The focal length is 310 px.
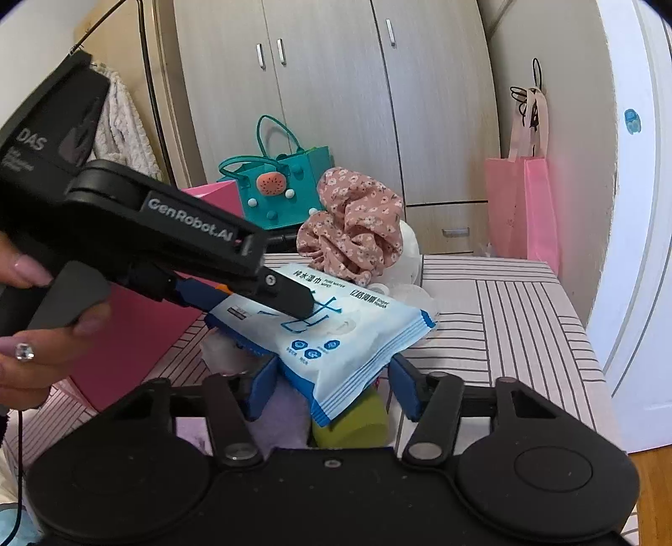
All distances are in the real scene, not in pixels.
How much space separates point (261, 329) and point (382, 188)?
12.2 centimetres

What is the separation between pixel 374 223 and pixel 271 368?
0.378 ft

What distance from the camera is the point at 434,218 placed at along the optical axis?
40.14 inches

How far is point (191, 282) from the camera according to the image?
7.69 inches

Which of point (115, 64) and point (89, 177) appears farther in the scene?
point (115, 64)

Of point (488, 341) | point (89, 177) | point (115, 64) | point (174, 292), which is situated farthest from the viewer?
point (115, 64)

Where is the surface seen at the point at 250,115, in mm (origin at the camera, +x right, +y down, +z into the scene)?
(-275, -595, 920)

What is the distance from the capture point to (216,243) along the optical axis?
10.4cm

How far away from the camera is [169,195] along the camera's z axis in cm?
9.3

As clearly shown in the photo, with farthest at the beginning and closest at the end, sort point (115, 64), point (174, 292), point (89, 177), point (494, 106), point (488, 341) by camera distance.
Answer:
point (115, 64) → point (494, 106) → point (488, 341) → point (174, 292) → point (89, 177)

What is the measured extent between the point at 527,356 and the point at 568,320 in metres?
0.067

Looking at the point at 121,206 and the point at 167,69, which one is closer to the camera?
the point at 121,206

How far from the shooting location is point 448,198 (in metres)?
0.973

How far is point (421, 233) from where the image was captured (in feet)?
3.466

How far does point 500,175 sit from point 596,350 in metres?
0.489

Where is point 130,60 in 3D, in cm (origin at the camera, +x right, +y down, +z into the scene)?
(-90.8, -104.1, 89.2)

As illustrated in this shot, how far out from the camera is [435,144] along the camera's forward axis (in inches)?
34.91

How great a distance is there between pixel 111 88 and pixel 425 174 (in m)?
1.288

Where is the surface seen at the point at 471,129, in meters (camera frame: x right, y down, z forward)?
(0.448, -0.518, 0.837)

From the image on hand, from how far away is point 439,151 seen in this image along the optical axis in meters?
0.898

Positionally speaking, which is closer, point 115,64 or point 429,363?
point 429,363

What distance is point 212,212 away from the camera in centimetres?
10.2

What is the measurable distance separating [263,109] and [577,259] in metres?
0.989
